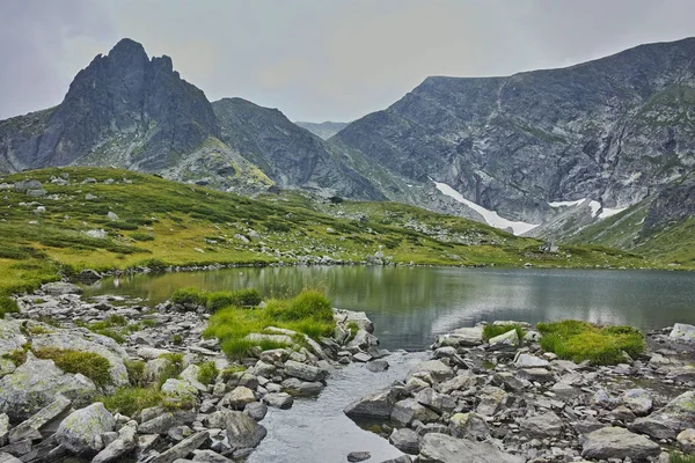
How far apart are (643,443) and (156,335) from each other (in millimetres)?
23217

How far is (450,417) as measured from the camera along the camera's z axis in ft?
51.0

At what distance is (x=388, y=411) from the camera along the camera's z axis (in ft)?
52.9

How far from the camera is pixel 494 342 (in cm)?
2783

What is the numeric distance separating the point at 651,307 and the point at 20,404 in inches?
2431

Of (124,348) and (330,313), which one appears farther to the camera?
(330,313)

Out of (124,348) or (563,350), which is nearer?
(124,348)

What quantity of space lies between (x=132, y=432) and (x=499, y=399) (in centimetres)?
1269

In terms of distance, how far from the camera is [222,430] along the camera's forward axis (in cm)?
1394

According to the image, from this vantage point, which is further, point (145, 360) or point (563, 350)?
point (563, 350)

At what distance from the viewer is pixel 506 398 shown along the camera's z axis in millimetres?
16953

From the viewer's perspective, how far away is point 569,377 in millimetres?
20531

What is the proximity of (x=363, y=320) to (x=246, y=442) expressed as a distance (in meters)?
20.3

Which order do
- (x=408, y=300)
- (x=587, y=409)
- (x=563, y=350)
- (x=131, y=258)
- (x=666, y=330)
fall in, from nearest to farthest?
(x=587, y=409), (x=563, y=350), (x=666, y=330), (x=408, y=300), (x=131, y=258)

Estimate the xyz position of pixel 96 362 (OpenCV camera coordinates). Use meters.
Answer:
(-8.88, 4.66, 15.60)

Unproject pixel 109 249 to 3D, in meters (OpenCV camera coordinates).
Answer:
(-40.52, 3.06, 75.00)

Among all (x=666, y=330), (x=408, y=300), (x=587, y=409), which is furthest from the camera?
(x=408, y=300)

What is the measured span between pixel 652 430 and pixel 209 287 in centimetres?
4414

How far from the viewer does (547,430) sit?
14.2 meters

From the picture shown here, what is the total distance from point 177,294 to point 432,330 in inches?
850

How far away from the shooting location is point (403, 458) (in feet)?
40.1

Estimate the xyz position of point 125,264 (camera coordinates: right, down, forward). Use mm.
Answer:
(-34363, 5114, 68250)

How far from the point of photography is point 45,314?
28500 millimetres
